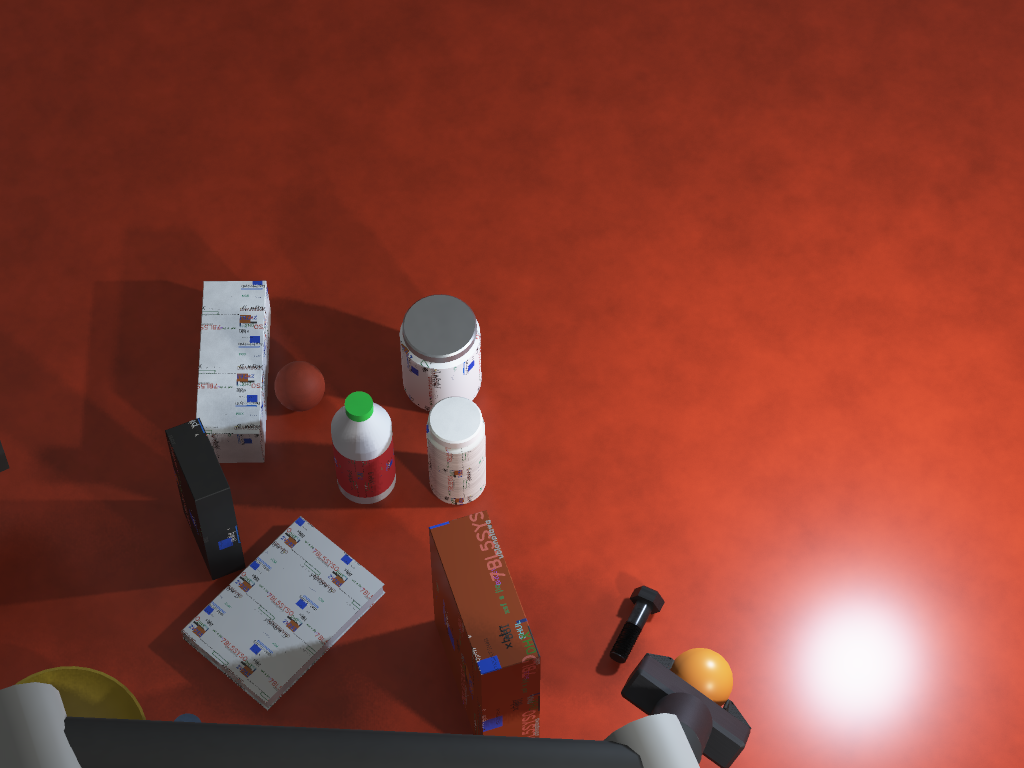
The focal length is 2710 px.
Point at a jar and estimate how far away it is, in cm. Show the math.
Pixel: (440, 350)
Edges: (436, 294), (444, 397)
Apparent span = √((444 − 436)² + (397 − 294)²) = 103 px
Actual span ≈ 11.5 cm
Distance = focal length × actual span ÷ apparent span = 2710 × 11.5 ÷ 103 = 302.6 cm
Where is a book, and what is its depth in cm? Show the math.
Pixel: (283, 612)
Edges: (223, 672), (343, 551)
Apparent span = √((343 − 223)² + (672 − 551)²) = 170 px
Actual span ≈ 18.8 cm
Distance = focal length × actual span ÷ apparent span = 2710 × 18.8 ÷ 170 = 299.7 cm
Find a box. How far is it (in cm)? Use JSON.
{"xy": [484, 629], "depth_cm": 267.7}
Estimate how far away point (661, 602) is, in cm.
291.8
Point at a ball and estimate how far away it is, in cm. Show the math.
Pixel: (705, 673)
Edges: (682, 653), (731, 689)
Apparent span = √((731 − 682)² + (689 − 653)²) = 61 px
Actual span ≈ 6.1 cm
Distance = focal length × actual span ÷ apparent span = 2710 × 6.1 ÷ 61 = 271.0 cm
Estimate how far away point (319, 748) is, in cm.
236.9
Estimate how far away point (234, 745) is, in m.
2.34
